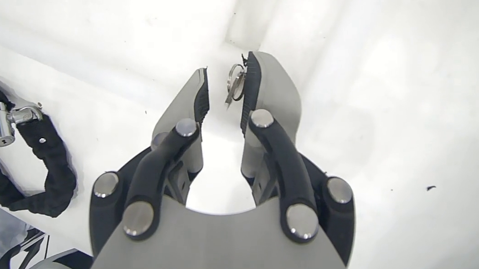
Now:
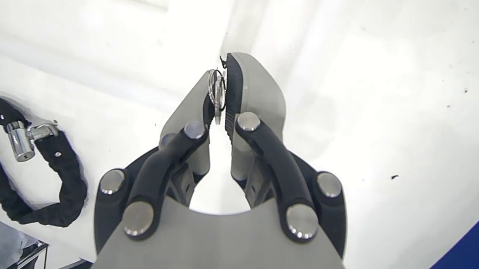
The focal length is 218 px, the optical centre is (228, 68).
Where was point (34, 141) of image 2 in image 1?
[16, 125]
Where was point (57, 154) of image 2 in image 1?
[42, 140]
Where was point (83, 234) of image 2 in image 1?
[74, 224]
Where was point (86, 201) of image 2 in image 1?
[76, 192]
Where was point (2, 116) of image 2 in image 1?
out of view
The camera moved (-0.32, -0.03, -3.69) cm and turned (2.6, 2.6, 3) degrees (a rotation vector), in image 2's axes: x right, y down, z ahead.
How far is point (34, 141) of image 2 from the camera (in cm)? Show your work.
Match in image 1: (16, 125)
Lens distortion: too large to triangulate
Estimated depth: about 24.5 cm
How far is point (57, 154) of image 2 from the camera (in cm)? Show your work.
Match in image 1: (42, 140)
Lens distortion: too large to triangulate
Estimated depth: about 25.7 cm
